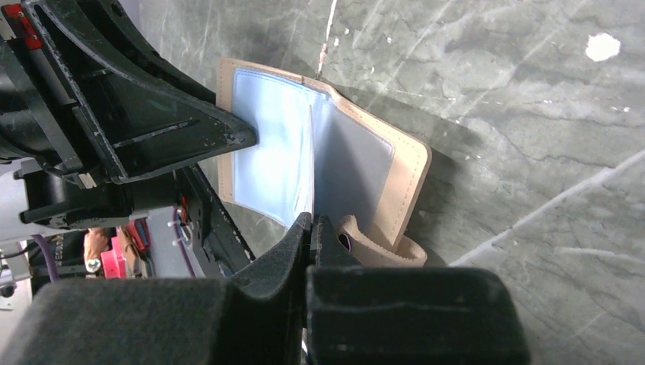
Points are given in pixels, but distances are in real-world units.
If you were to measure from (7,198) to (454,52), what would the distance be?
0.416 m

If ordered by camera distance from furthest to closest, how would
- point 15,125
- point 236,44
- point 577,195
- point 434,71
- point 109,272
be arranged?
point 109,272 > point 236,44 > point 15,125 > point 434,71 > point 577,195

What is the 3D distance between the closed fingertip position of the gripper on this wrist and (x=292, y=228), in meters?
0.028

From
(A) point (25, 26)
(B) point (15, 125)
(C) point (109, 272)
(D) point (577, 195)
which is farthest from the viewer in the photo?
(C) point (109, 272)

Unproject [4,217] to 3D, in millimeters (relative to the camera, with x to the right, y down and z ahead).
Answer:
(-312, 36, 315)

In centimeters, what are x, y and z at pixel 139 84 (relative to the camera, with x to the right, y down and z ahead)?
(-10.3, -5.3, 17.9)

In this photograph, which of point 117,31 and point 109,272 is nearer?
point 117,31

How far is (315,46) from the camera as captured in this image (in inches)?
7.19

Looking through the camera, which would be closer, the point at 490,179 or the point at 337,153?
the point at 490,179

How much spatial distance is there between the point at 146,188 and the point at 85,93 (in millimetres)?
237

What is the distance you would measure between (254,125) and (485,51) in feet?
0.453

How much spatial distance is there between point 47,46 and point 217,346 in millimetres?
204

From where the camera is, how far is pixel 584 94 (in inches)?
3.57

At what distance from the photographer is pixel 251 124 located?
0.207 meters

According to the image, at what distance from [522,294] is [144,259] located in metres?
0.864

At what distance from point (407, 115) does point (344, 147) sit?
0.123 ft

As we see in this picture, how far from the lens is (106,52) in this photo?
17.3 centimetres

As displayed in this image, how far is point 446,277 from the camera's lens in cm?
3.3

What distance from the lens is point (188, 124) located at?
197 mm

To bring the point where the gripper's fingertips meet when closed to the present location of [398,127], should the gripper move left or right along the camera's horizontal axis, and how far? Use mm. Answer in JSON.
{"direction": "right", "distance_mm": 36}

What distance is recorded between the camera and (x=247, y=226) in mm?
299

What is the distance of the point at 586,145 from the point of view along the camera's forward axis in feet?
0.303

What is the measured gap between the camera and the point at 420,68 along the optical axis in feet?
0.430

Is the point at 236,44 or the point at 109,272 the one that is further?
the point at 109,272

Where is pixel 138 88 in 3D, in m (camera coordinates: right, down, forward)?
(-0.108, -0.052, 0.186)

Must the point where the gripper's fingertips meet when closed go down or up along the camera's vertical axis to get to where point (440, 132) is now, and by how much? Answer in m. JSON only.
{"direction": "up", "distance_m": 0.037}

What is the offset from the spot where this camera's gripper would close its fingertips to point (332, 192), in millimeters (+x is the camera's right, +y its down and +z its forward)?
(8, -13, 25)
